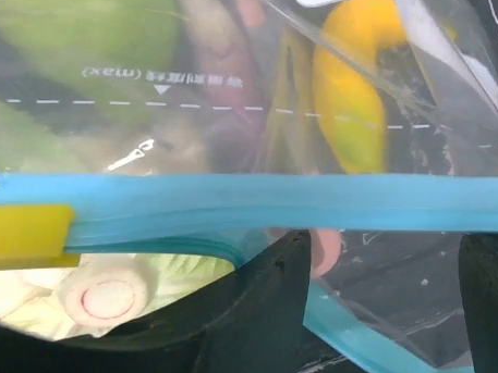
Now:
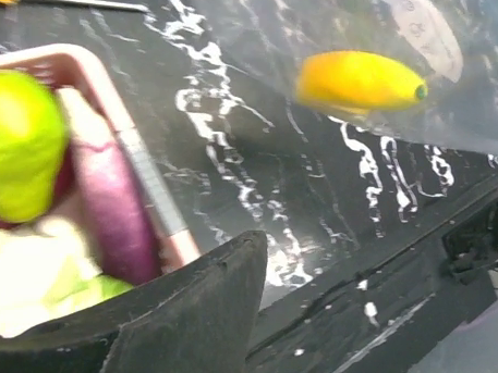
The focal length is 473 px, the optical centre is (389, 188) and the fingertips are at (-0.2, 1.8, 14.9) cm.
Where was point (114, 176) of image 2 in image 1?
[239, 90]
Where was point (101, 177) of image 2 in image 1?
[224, 91]
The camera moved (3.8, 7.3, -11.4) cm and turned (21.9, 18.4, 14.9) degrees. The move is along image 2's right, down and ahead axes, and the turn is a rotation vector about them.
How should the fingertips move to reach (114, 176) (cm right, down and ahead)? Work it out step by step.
Match in image 1: (239, 90)
Lens distortion: small
With the camera's turn undone = (239, 90) rotated by (-21.9, -18.4, -14.9) degrees = (43, 345)
Disparity in y = 345 - 176 = 169 px
Pixels from centre = 345 - 188 = 157 px
Depth = (focal length * move down - pixels from centre * move ahead) / disparity = (473 * 7.3 - 157 * (-11.4)) / 169 = (3452.9 - (-1789.8)) / 169 = 5242.7 / 169 = 31.0 cm
Right of the camera ~ -18.2 cm
Down from the camera ~ -0.8 cm
Offset = (right, down, depth) - fingertips = (-18.2, -0.8, 31.0) - (-0.2, 1.8, 14.9) = (-18.0, -2.6, 16.1) cm
Between the fingers? no
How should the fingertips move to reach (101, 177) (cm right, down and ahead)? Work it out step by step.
Match in image 1: (224, 91)
Lens distortion: small
With the camera's turn undone = (224, 91) rotated by (-21.9, -18.4, -14.9) degrees = (21, 352)
Disparity in y = 352 - 177 = 175 px
Pixels from centre = 352 - 188 = 164 px
Depth = (focal length * move down - pixels from centre * move ahead) / disparity = (473 * 7.3 - 164 * (-11.4)) / 175 = (3452.9 - (-1869.6)) / 175 = 5322.5 / 175 = 30.4 cm
Right of the camera ~ -18.7 cm
Down from the camera ~ -0.7 cm
Offset = (right, down, depth) - fingertips = (-18.7, -0.7, 30.4) - (-0.2, 1.8, 14.9) = (-18.5, -2.5, 15.5) cm
Between the fingers? no
